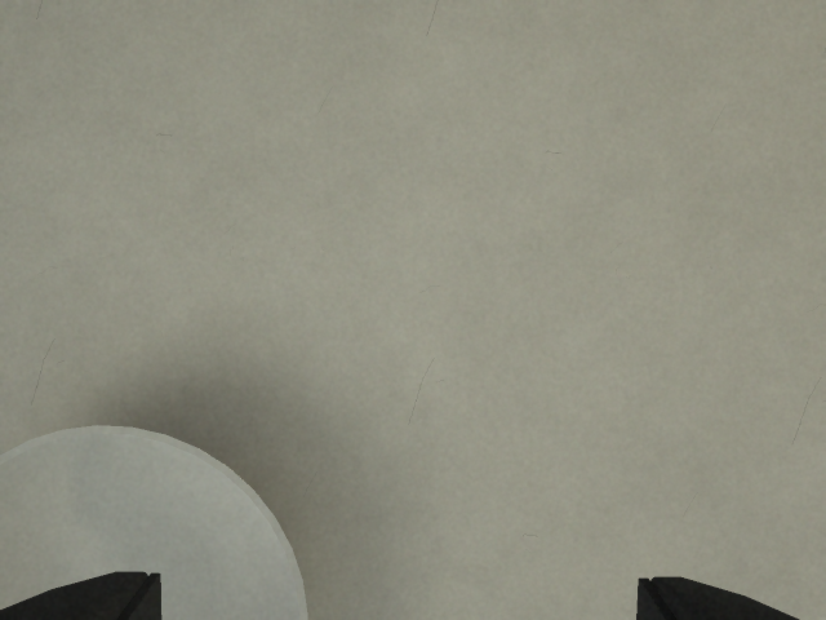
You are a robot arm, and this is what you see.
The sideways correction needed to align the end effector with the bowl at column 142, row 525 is 10.8 centimetres left.
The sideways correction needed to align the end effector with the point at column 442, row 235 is 1.6 centimetres right.
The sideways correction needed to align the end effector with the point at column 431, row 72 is 1.2 centimetres right.
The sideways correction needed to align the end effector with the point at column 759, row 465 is 14.7 centimetres right.
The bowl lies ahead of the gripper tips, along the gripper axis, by 18.8 centimetres.
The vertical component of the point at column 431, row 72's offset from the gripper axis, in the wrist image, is 12.8 centimetres up.
